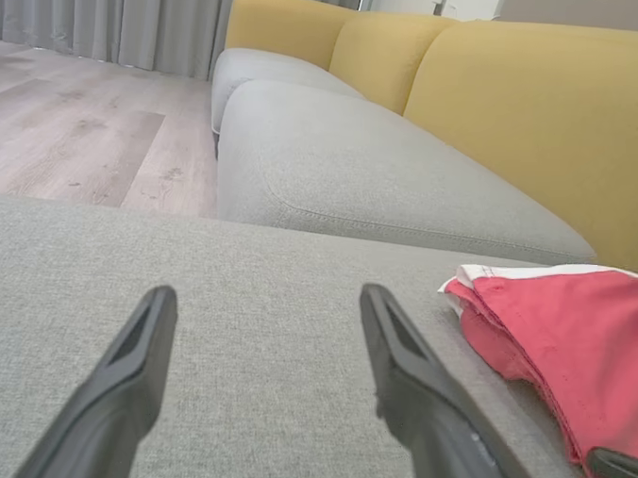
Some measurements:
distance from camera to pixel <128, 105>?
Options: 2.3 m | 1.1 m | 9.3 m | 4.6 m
2.3 m
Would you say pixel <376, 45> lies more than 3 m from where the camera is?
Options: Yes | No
No
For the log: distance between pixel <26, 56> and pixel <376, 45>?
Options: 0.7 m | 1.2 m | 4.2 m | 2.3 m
2.3 m
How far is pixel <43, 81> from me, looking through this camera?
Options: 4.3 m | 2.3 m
2.3 m
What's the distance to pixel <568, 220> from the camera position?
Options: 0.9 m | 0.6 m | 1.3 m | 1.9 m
0.9 m
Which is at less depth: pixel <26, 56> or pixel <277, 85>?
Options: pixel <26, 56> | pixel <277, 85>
pixel <277, 85>
